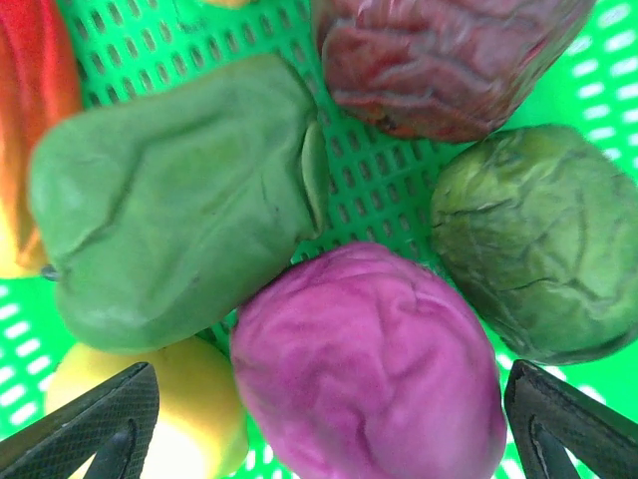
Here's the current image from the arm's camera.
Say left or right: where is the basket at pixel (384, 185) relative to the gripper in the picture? right
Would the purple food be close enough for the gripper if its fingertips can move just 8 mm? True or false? false
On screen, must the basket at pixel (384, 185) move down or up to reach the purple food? down
